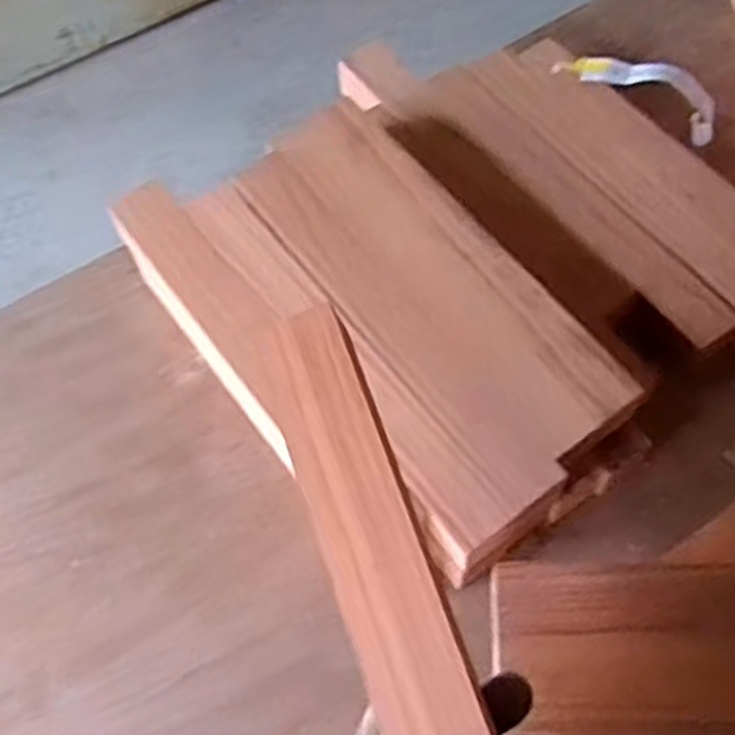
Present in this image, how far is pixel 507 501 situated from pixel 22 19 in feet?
5.294

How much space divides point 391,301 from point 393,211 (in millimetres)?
89

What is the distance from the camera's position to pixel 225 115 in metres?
1.897

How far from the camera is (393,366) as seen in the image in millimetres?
695

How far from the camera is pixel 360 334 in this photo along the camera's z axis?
709 mm

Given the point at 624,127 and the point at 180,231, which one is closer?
the point at 180,231

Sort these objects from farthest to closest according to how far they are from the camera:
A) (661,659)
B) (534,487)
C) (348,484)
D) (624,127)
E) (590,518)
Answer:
(624,127) → (590,518) → (534,487) → (661,659) → (348,484)

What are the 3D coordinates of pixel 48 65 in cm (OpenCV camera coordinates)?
(-66.0, -62.8, 194.3)

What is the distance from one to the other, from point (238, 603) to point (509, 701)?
0.290 meters

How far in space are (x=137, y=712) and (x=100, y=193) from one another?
4.399ft

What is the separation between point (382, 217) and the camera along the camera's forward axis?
76.3cm

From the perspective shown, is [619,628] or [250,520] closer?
[619,628]

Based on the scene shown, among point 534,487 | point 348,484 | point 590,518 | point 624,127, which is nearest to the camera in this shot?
point 348,484

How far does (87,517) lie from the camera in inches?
29.26

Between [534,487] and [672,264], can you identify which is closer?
[534,487]

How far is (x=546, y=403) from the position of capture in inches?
26.68

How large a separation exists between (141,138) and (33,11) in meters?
0.310

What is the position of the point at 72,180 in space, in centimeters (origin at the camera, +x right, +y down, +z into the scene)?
(-58.2, -37.1, 184.9)

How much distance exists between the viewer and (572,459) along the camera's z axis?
664 millimetres

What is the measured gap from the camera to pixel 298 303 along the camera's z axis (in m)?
0.722

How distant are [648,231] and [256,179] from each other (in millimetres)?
348

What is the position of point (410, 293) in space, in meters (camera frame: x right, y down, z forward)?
(0.034, -0.058, 0.726)

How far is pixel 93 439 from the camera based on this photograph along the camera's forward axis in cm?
77.0
